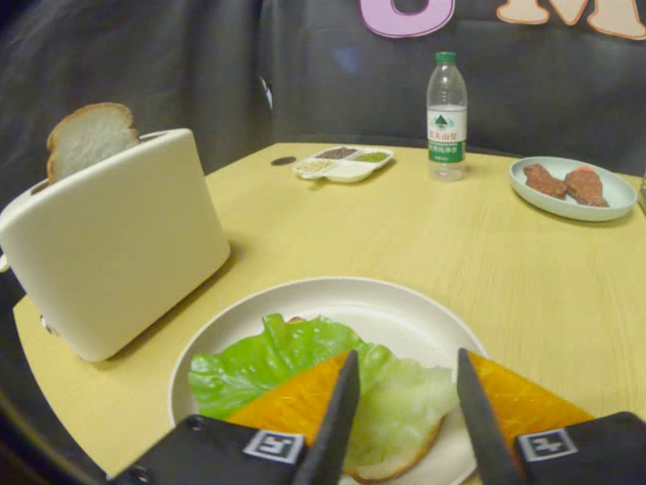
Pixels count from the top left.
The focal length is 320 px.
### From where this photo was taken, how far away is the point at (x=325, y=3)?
67.0 centimetres.

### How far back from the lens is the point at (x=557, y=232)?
Close to 30.7 centimetres.

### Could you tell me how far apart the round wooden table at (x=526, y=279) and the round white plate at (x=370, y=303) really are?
They're about 15.5 centimetres apart.

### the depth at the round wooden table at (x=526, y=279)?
Around 25.7 centimetres.

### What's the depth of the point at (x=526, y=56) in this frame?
The camera is 48.7 centimetres from the point at (x=526, y=56).

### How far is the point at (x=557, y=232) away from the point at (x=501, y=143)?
Straight line: 45.7 centimetres.

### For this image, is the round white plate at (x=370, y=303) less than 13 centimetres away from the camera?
Nope

